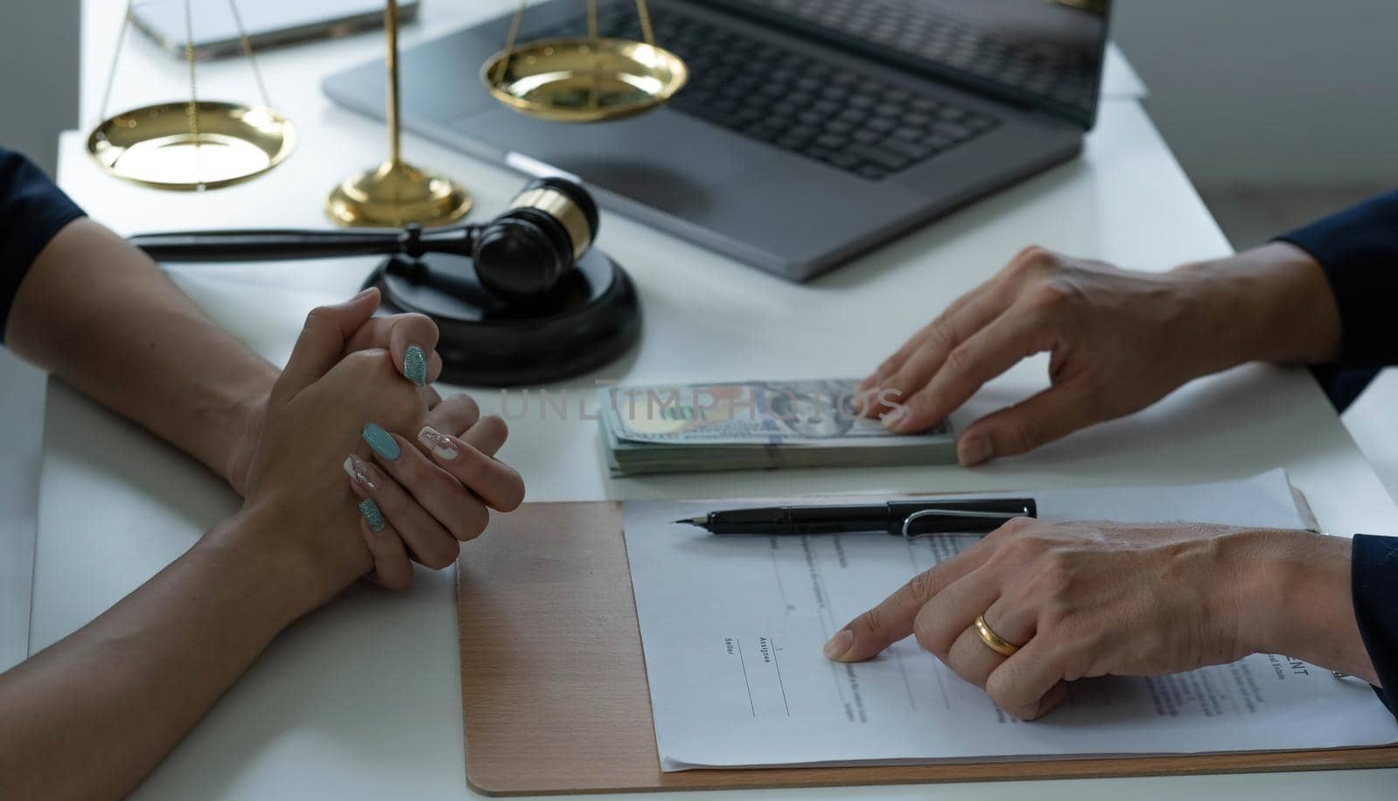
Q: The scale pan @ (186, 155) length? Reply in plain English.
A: Around 9.4 cm long.
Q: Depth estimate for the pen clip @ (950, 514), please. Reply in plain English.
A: It's roughly 89.1 cm from the lens.
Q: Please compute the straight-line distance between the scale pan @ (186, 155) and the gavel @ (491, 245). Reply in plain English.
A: It's about 14.9 cm.
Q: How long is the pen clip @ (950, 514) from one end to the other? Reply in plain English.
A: 4.7 cm end to end.
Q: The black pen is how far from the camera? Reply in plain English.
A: The camera is 89.5 cm from the black pen.
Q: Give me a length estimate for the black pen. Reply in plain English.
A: I make the black pen about 14.3 cm.
